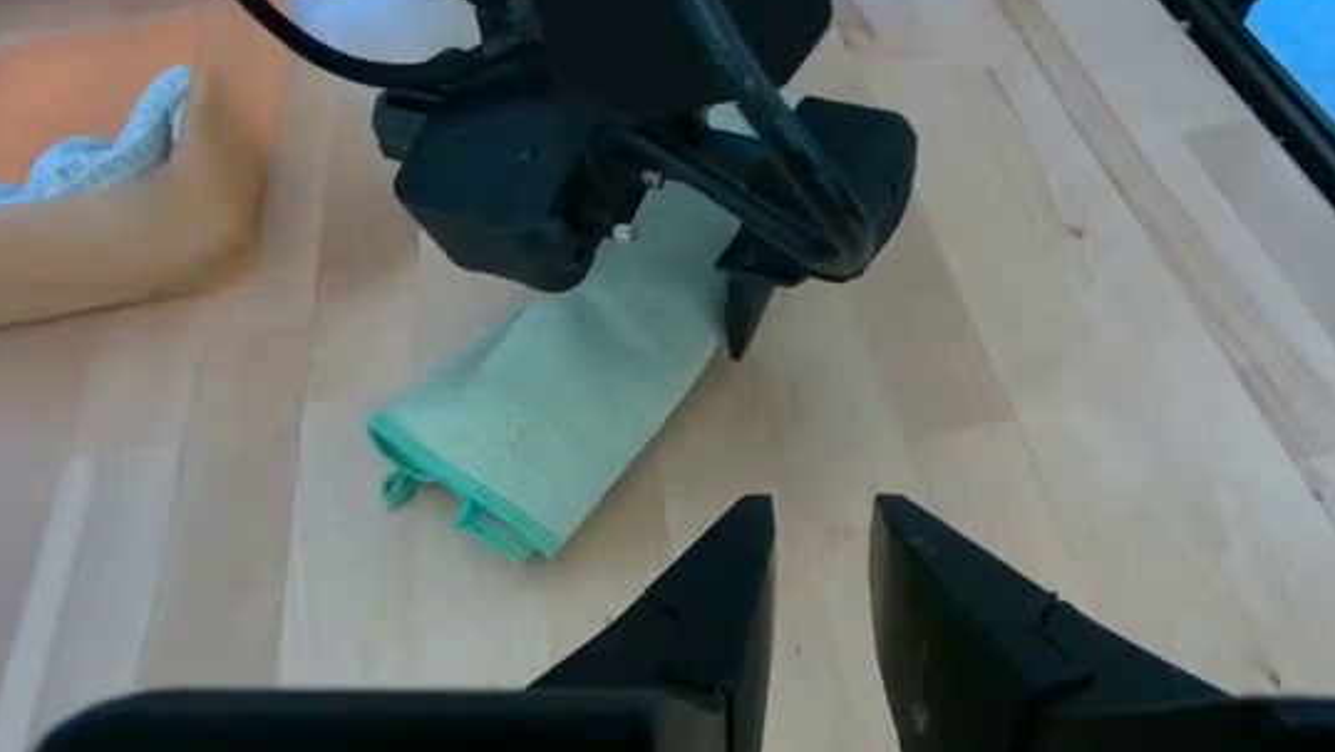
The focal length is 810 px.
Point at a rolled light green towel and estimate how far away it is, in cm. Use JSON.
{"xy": [559, 393], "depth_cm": 28.4}
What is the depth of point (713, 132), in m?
0.243
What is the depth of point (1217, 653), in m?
0.271
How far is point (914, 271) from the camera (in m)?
0.363
